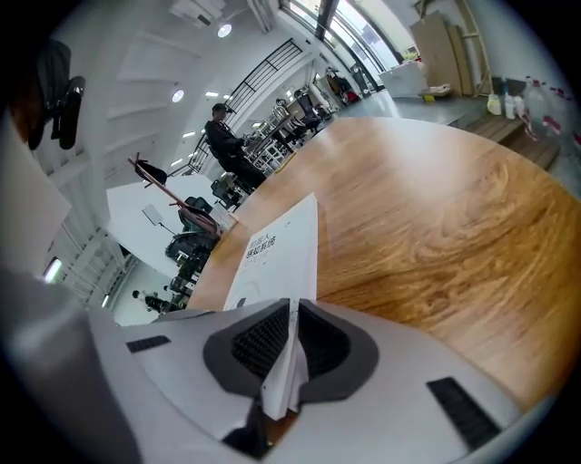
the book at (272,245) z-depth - 9 in.
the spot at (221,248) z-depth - 23 in.
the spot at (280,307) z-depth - 4 in.
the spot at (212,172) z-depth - 197 in.
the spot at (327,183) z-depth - 10 in.
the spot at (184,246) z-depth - 95 in.
